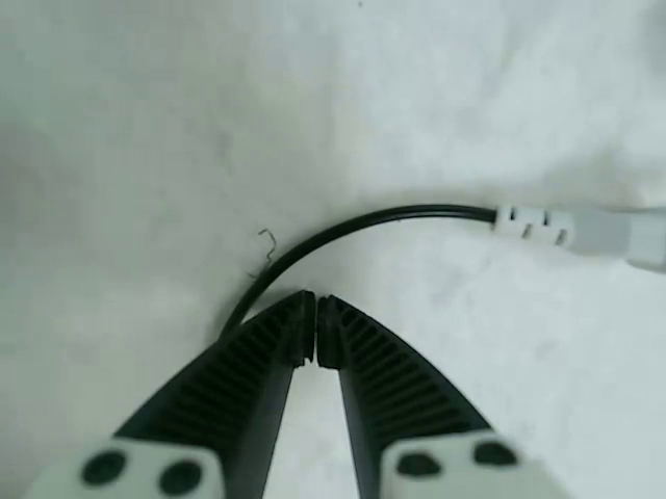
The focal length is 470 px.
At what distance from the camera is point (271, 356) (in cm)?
10.6

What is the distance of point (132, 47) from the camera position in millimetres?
123

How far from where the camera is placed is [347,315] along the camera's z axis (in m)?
0.120

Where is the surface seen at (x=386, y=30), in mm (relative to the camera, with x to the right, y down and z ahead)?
(12, -60, 128)

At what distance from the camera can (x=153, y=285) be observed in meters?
0.145

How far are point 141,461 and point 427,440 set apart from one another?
47 millimetres

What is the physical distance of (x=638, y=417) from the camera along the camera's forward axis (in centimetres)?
17.1

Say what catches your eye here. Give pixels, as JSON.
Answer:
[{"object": "white strain relief", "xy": [541, 224]}, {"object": "black cable", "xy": [344, 230]}]

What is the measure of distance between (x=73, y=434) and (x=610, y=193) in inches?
7.65

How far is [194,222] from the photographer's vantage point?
139 mm

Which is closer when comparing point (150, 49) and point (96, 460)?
point (96, 460)

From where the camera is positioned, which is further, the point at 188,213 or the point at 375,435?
the point at 188,213

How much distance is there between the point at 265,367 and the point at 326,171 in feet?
0.204

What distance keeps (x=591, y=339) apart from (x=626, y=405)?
0.100 ft

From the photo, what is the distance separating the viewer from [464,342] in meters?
0.160

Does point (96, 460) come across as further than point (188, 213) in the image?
No

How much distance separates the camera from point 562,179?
144 mm

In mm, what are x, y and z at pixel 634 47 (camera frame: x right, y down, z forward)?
(83, -58, 134)
